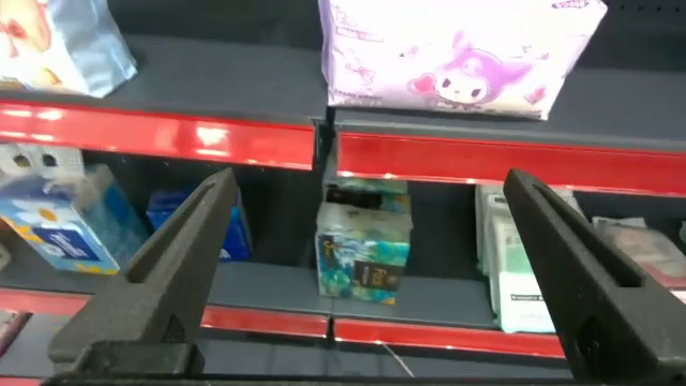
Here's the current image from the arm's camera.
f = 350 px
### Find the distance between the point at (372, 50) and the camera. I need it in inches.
10.9

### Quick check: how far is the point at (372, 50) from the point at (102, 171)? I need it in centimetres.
51.6

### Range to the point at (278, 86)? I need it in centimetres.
34.6

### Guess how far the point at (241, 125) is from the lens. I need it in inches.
12.2

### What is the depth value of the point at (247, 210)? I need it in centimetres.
75.7

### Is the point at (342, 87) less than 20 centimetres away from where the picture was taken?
no

